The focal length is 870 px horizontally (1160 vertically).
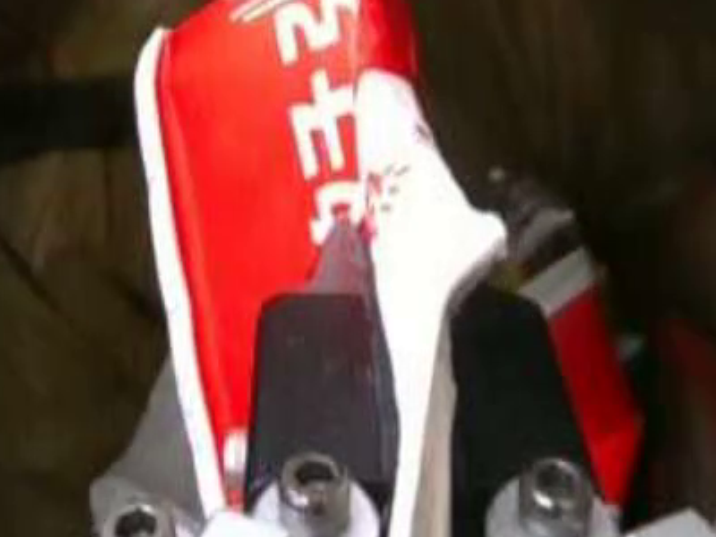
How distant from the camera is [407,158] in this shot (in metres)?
0.132

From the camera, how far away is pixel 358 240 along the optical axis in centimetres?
12.9

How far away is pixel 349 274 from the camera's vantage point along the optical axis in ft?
0.410

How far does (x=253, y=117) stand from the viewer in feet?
0.546

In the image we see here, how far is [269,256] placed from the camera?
164mm

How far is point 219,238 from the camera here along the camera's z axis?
16.8 centimetres

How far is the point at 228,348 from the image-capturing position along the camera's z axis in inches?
6.40

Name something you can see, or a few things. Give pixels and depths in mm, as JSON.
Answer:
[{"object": "wrapper", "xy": [269, 115], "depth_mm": 165}]
